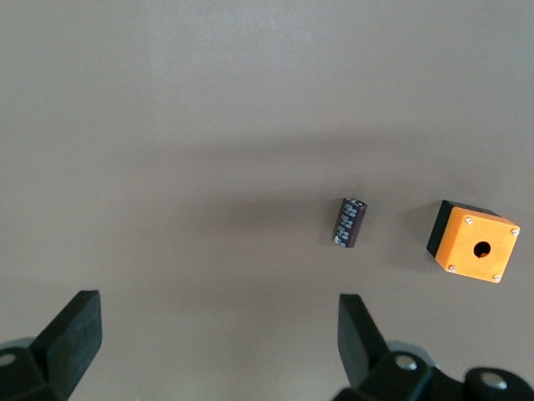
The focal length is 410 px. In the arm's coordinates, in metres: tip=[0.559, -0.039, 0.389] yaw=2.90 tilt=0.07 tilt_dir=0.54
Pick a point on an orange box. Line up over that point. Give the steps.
Orange box: pixel (475, 240)
Going straight down, the gripper lands at: (253, 153)
Error right in the picture ≈ 0.273 m
Error up in the picture ≈ -0.100 m
Picture right, in the arm's axes = (cos(yaw), sin(yaw)) = (cos(2.90), sin(2.90)) = (-0.971, 0.239)
Picture up, in the arm's axes = (-sin(yaw), cos(yaw)) = (-0.239, -0.971)
Move = error right × picture right + error up × picture up = 0.273 × (-0.971, 0.239) + (-0.100) × (-0.239, -0.971) = (-0.241, 0.162) m
Target = tip + move = (0.559, -0.039) + (-0.241, 0.162) = (0.318, 0.123) m
Length of the move = √((-0.241)² + 0.162²) = 0.290 m
Lined up before the move (within 0.02 m)? 0.290 ≥ 0.02, so no
